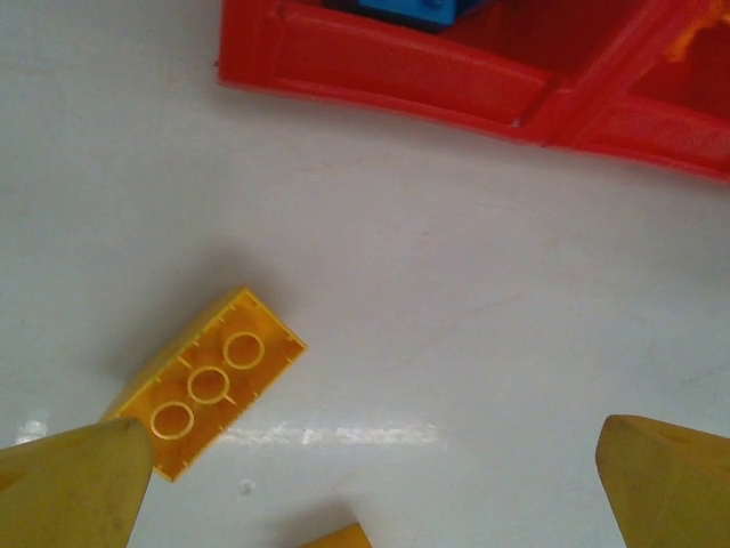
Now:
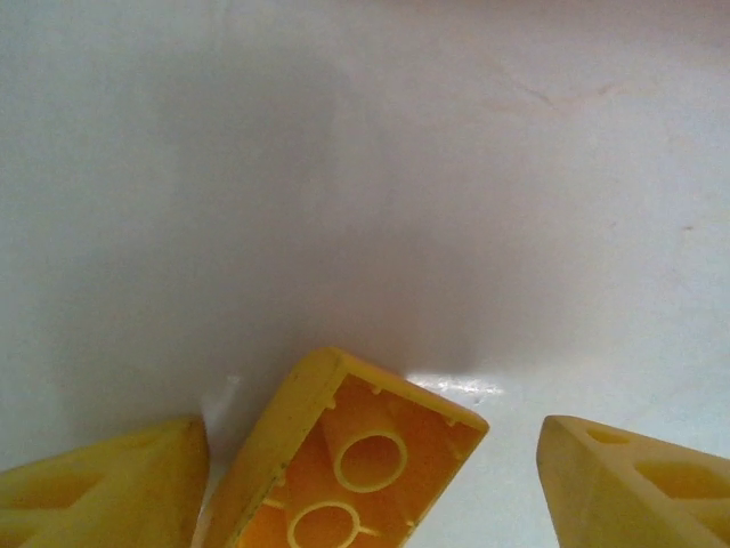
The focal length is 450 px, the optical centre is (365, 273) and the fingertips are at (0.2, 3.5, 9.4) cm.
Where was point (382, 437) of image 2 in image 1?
[253, 338]
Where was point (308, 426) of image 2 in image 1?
[217, 317]
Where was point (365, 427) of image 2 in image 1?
[245, 329]
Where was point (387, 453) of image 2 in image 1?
[253, 348]
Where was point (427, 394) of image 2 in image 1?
[280, 319]
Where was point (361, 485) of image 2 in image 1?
[235, 363]
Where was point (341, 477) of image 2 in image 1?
[226, 354]
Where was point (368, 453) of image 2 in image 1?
[243, 345]
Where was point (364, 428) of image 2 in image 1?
[245, 329]
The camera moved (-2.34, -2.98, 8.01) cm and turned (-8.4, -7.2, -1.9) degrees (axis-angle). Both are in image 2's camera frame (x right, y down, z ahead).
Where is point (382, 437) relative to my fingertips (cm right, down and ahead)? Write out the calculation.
In image 1: (253, 338)
Lens distortion: small
Without the rotation = (253, 338) rotated by (8.4, 7.2, 1.9) degrees = (311, 268)
Disparity in y = 268 - 437 = -169 px
Pixels from centre = 268 - 273 = -5 px
Depth = (focal length * move down - pixels from centre * move ahead) / disparity = (450 * (-2.98) - (-5) * 8.01) / (-169) = (-1341 - (-40.05)) / (-169) = -1300.95 / (-169) = 7.7 cm
Right of the camera = (x - centre x) * depth / focal length = (382 - 365) * 7.7 / 450 = 0.3 cm
Down from the camera = (y - centre y) * depth / focal length = (437 - 273) * 7.7 / 450 = 2.8 cm
Offset = (right, down, depth) - fingertips = (0.3, 2.8, 7.7) - (0.2, 3.5, 9.4) = (0.1, -0.7, -1.7) cm
Would the fingertips close on that exact spot? maybe
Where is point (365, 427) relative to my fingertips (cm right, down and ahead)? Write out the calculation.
In image 1: (245, 329)
Lens distortion: small
Without the rotation = (245, 329) rotated by (8.4, 7.2, 1.9) degrees = (304, 259)
Disparity in y = 259 - 427 = -168 px
Pixels from centre = 259 - 273 = -14 px
Depth = (focal length * move down - pixels from centre * move ahead) / disparity = (450 * (-2.98) - (-14) * 8.01) / (-168) = (-1341 - (-112.14)) / (-168) = -1228.86 / (-168) = 7.3 cm
Right of the camera = (x - centre x) * depth / focal length = (365 - 365) * 7.3 / 450 = 0.0 cm
Down from the camera = (y - centre y) * depth / focal length = (427 - 273) * 7.3 / 450 = 2.5 cm
Offset = (right, down, depth) - fingertips = (0.0, 2.5, 7.3) - (0.2, 3.5, 9.4) = (-0.2, -1.0, -2.1) cm
Would the fingertips close on that exact spot? maybe
